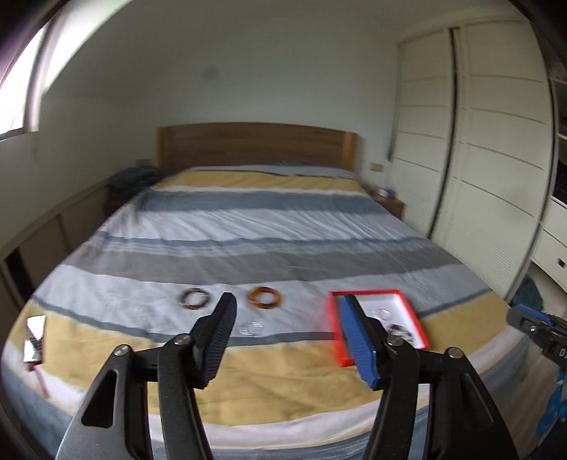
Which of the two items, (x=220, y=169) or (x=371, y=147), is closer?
(x=220, y=169)

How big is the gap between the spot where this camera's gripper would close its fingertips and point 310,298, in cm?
44.1

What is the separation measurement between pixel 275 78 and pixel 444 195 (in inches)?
69.82

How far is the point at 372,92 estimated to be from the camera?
1.73 meters

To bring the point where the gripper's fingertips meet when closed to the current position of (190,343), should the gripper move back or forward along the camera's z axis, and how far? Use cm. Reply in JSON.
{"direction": "back", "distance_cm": 5.5}

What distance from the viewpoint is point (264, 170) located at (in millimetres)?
1604

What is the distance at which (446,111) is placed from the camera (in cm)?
121.0

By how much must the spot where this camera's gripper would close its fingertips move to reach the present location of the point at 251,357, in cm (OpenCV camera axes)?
(-7.2, 19.4, 25.1)

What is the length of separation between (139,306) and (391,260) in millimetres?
818

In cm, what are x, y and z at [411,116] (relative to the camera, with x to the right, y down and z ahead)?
(121.9, -123.3, 165.3)

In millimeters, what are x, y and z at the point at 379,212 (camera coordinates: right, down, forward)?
(562, -177, 1270)

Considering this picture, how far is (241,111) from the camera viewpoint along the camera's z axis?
1.65 m

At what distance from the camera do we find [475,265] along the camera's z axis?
3.713ft

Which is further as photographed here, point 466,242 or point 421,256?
point 466,242

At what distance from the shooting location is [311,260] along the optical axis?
714 mm

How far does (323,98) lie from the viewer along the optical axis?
1709mm

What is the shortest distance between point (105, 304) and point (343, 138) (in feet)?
6.92

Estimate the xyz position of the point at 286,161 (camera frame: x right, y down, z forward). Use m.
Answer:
(-0.018, -0.714, 1.876)

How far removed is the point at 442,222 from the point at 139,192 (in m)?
2.55

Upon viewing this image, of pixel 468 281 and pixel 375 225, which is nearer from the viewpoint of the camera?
pixel 468 281

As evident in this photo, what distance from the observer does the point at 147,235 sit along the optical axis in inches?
30.28

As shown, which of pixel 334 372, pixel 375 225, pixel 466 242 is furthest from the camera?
pixel 466 242

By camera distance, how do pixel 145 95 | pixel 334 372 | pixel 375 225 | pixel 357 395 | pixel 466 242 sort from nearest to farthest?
pixel 357 395, pixel 334 372, pixel 375 225, pixel 466 242, pixel 145 95

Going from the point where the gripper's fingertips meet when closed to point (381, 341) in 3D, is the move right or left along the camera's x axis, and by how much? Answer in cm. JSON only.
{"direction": "right", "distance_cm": 4.0}

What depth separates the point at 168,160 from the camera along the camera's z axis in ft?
5.48

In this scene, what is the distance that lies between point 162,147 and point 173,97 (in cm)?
49.0

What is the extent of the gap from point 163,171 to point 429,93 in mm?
2565
